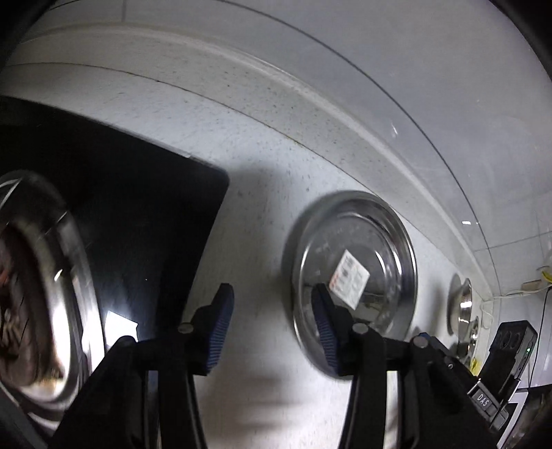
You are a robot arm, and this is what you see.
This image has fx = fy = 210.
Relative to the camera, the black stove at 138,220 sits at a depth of 10.6 cm.
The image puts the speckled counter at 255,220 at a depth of 14.5 cm.
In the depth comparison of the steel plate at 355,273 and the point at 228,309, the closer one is the point at 228,309.
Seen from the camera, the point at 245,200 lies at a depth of 14.5 cm.
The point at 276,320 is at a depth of 13.8 cm.
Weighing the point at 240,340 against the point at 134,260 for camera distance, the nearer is the point at 134,260.
